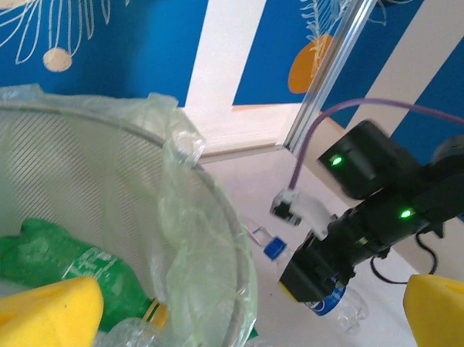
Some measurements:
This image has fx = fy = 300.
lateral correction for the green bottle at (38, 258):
18.4 cm to the left
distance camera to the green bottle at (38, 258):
26.2 cm
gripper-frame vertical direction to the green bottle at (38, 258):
down
